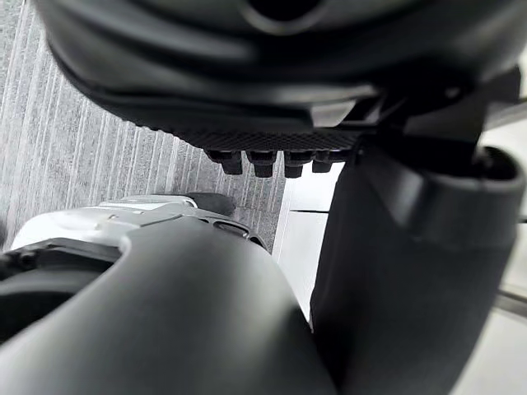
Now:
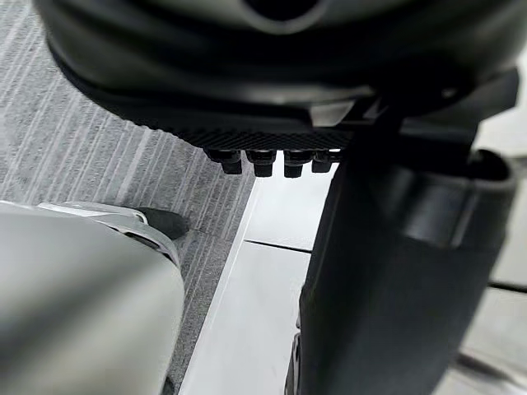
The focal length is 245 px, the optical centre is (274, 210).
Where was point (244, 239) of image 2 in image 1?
[290, 210]
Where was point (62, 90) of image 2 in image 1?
hidden
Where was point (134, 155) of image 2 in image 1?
[172, 143]
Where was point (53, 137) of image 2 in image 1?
[99, 139]
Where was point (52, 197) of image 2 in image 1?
[111, 195]
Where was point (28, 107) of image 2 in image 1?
[72, 115]
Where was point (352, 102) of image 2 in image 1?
on the gripper
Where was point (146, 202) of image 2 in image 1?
[192, 186]
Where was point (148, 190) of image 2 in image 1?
[192, 175]
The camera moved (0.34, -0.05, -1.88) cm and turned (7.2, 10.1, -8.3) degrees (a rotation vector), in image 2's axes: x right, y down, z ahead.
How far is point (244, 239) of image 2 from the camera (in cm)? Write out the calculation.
Same point in image 1: (290, 210)
Lens distortion: small
Corrected for the turn = (290, 210) rotated by (-7.2, -10.1, 8.3) degrees = (244, 240)
Parallax in y = 240 − 239 = 1 px, too small to triangulate
Depth ≈ 54.0 cm
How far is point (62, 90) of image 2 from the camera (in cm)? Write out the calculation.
Same point in image 1: hidden, so can't triangulate
Depth ≈ 53.6 cm
